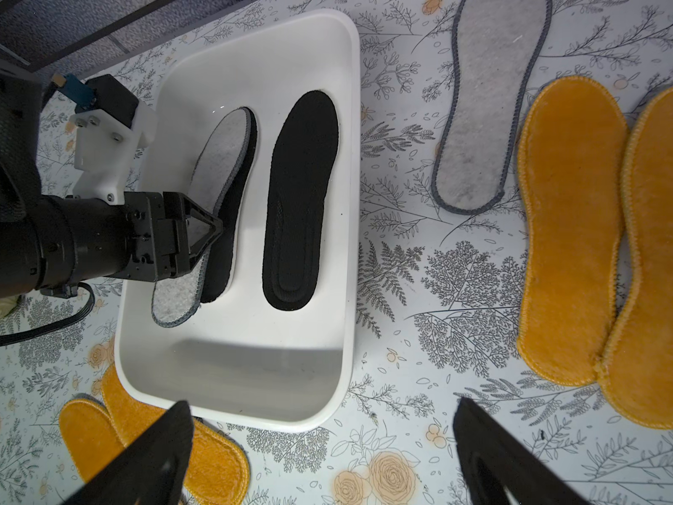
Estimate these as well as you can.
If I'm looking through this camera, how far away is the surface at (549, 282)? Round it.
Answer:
23 cm
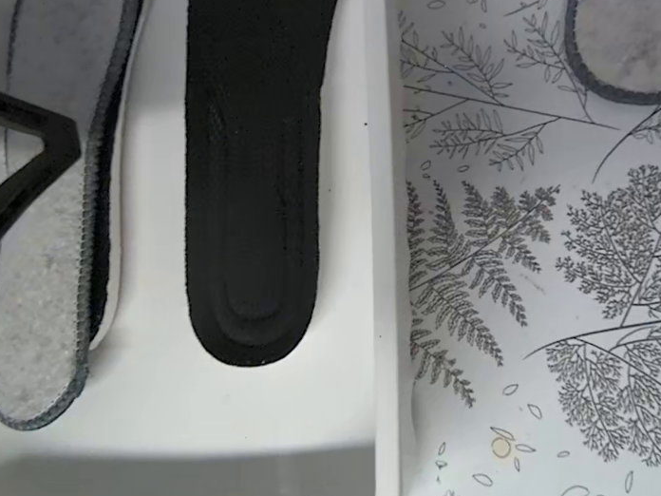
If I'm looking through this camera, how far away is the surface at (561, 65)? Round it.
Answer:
25 cm
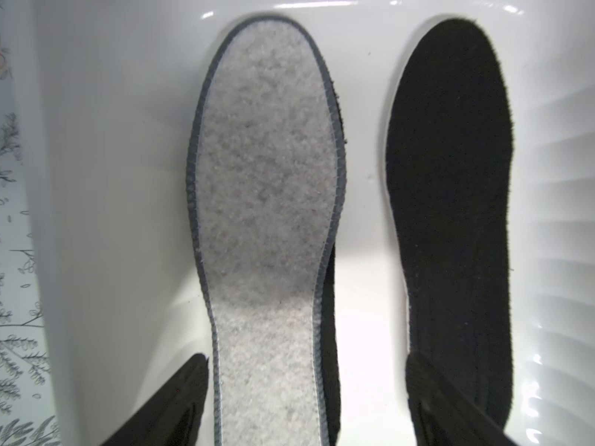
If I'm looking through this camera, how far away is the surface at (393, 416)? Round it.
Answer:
16 cm
